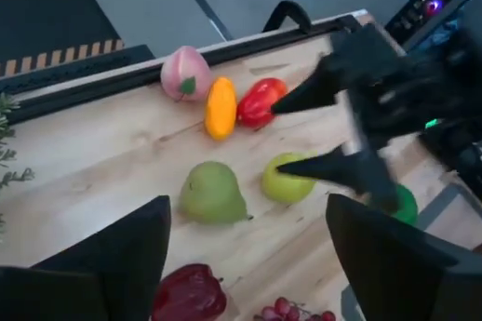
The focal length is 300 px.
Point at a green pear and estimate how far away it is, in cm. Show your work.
Pixel: (211, 199)
Endpoints: (213, 161), (213, 223)
Size in pixels = 223 - 161 = 62 px
Physical size ≈ 7.9 cm
Depth = focal length * physical size / size in pixels = 300 * 7.9 / 62 = 38.2 cm
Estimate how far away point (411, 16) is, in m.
2.330
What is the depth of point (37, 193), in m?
0.368
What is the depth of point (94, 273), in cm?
5.7
